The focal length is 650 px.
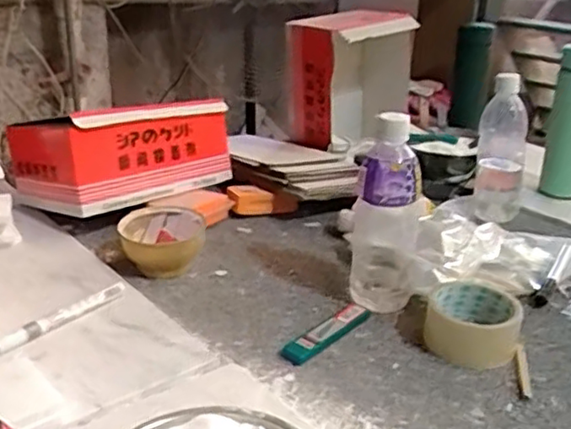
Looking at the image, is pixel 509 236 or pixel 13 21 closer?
pixel 509 236

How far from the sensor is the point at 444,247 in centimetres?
73.1

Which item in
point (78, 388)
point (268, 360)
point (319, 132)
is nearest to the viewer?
point (78, 388)

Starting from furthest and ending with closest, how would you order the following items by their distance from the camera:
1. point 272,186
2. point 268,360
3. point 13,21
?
point 13,21 > point 272,186 > point 268,360

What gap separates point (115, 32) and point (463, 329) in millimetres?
2330

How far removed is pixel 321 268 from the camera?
77.3 centimetres

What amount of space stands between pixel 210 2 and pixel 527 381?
2243 millimetres

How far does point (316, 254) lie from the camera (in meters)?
0.81

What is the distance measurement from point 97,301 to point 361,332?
0.27m

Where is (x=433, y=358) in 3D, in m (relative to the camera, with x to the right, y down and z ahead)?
(0.139, 0.136, 0.611)

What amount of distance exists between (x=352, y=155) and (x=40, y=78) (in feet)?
4.93

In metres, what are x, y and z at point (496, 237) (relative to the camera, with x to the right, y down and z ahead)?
(0.258, 0.028, 0.790)

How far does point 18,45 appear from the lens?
215.8cm

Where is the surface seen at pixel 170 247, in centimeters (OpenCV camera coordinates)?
(-12.9, 3.8, 73.5)

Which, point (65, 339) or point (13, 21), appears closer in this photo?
point (65, 339)

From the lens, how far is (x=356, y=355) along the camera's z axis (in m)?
0.61

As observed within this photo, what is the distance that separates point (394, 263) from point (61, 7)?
1.84 m

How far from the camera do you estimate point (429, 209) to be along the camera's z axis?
0.82 m

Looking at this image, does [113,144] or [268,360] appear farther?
[113,144]

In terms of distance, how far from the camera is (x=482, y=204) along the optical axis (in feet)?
2.98

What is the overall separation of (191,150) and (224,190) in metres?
0.07

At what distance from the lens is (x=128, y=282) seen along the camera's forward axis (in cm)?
72.8

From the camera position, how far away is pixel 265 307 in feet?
2.27
